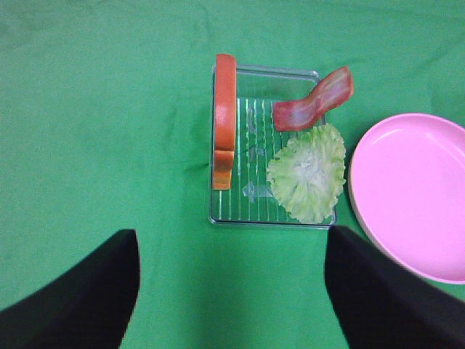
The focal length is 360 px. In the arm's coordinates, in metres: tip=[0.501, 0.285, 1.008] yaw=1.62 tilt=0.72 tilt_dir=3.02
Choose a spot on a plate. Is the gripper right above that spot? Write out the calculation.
Plate: pixel (407, 169)
Where the gripper would land: (185, 276)
Error right in the picture ≈ 0.275 m
Error up in the picture ≈ 0.134 m
Picture right, in the arm's axes = (cos(yaw), sin(yaw)) = (cos(1.62), sin(1.62)) = (-0.049, 0.999)
Picture up, in the arm's axes = (-sin(yaw), cos(yaw)) = (-0.999, -0.049)
Move = error right × picture right + error up × picture up = 0.275 × (-0.049, 0.999) + 0.134 × (-0.999, -0.049) = (-0.147, 0.268) m
New position = tip + move = (0.501, 0.285) + (-0.147, 0.268) = (0.354, 0.553) m
Distance to move = √((-0.147)² + 0.268²) = 0.306 m
Lined up (within 0.02 m)? 0.306 ≥ 0.02, so no
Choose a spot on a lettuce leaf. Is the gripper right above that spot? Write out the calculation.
Lettuce leaf: pixel (306, 171)
Where the gripper would land: (185, 276)
Error right in the picture ≈ 0.136 m
Error up in the picture ≈ 0.120 m
Picture right, in the arm's axes = (cos(yaw), sin(yaw)) = (cos(1.62), sin(1.62)) = (-0.049, 0.999)
Picture up, in the arm's axes = (-sin(yaw), cos(yaw)) = (-0.999, -0.049)
Move = error right × picture right + error up × picture up = 0.136 × (-0.049, 0.999) + 0.120 × (-0.999, -0.049) = (-0.127, 0.130) m
New position = tip + move = (0.501, 0.285) + (-0.127, 0.130) = (0.374, 0.415) m
Distance to move = √((-0.127)² + 0.130²) = 0.182 m
Lined up (within 0.02 m)? 0.182 ≥ 0.02, so no
